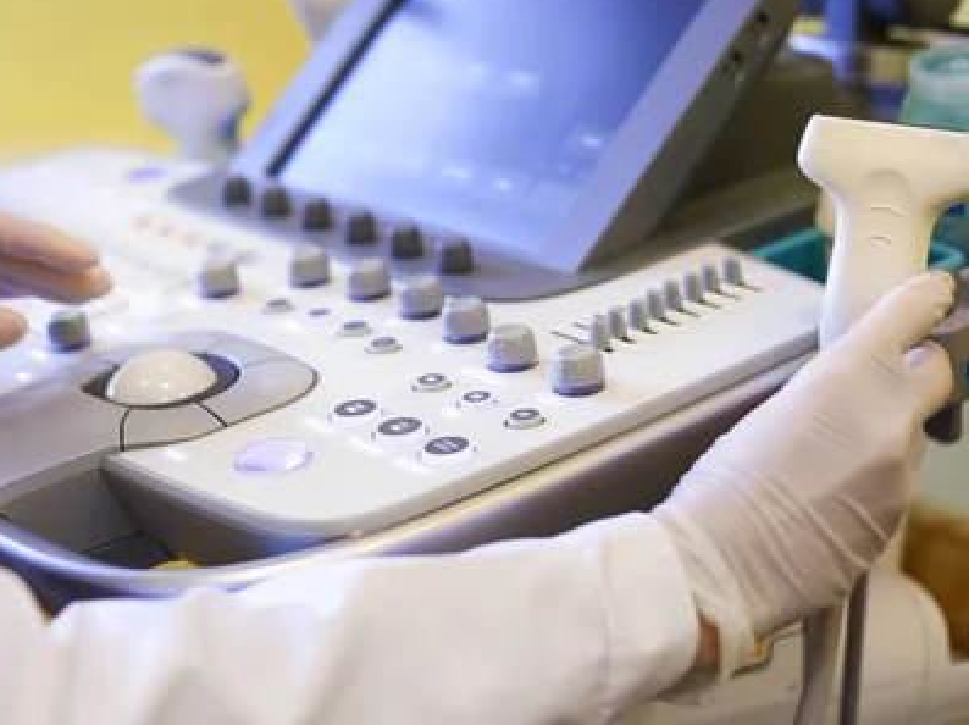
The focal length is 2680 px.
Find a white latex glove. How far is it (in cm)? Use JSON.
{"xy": [816, 474], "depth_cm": 104.9}
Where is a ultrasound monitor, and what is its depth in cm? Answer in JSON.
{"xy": [518, 91], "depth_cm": 134.0}
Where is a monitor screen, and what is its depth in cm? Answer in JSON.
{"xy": [496, 84], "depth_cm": 135.2}
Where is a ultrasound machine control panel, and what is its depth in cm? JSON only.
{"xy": [384, 259], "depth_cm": 128.5}
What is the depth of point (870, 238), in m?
1.105
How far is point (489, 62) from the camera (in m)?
1.362
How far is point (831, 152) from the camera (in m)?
1.104
